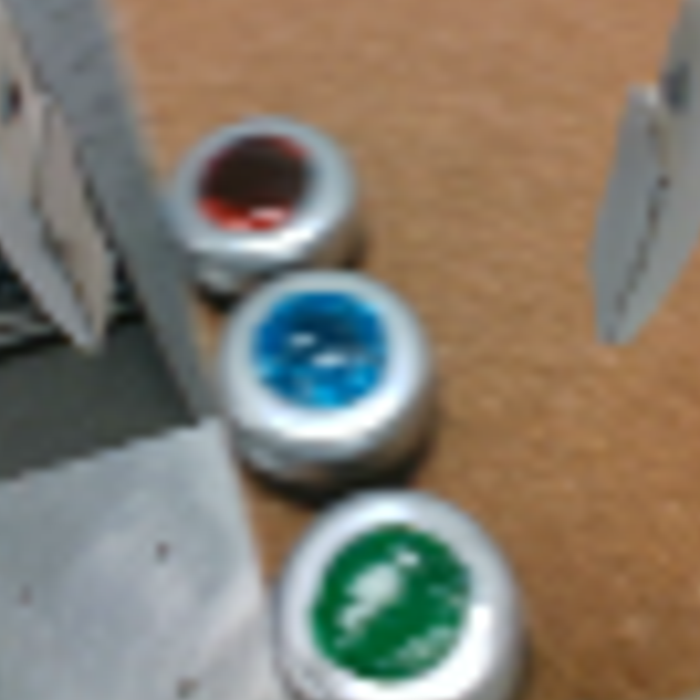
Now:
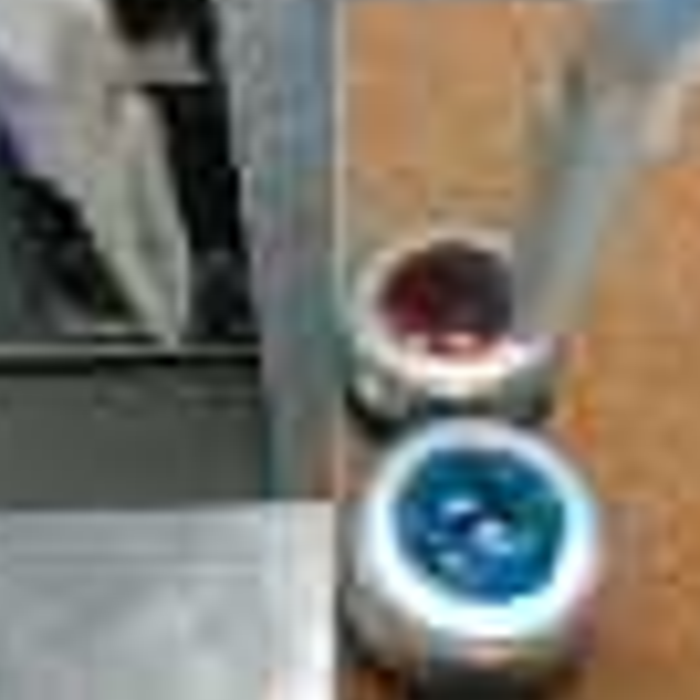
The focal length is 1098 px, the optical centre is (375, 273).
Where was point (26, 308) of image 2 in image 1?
out of view
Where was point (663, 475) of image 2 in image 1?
[468, 278]
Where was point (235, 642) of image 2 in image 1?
[182, 554]
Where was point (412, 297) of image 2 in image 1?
[225, 191]
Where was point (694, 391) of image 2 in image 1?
[479, 206]
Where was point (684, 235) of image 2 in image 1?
[445, 80]
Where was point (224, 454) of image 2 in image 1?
[132, 408]
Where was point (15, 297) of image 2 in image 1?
out of view
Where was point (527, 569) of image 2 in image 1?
[365, 374]
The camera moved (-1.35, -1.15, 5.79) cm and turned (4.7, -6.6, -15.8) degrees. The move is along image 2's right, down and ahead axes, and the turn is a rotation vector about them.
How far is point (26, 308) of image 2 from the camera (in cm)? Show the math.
In image 1: out of view, so can't triangulate
Estimated depth: about 178.5 cm
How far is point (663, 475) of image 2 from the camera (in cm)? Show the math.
In image 1: (468, 278)
Lens distortion: small
Corrected for the turn = (468, 278) rotated by (-4.7, 6.6, 15.8) degrees = (579, 411)
Disparity in x = 579 - 663 = -84 px
Pixels from centre = 579 - 375 = 204 px
Depth = (focal length * move right - pixels from centre * move ahead) / disparity = (1098 * (-1.35) - 204 * 5.79) / (-84) = (-1482.3 - 1181.16) / (-84) = -2663.46 / (-84) = 31.7 cm
